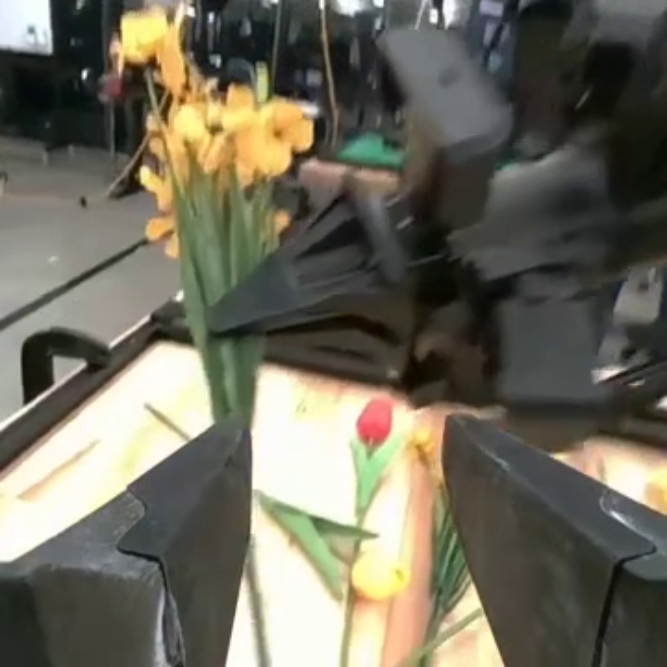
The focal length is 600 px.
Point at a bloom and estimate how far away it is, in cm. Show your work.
Location: (380, 575)
Endpoints: (355, 565), (400, 590)
Apparent size = √((400 − 355)² + (590 − 565)²) = 51 px
Real size ≈ 3.5 cm
Depth = focal length × real size ÷ apparent size = 600 × 3.5 ÷ 51 = 41.2 cm
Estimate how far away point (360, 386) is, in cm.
68.7
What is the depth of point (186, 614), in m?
0.065
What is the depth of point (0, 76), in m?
4.776
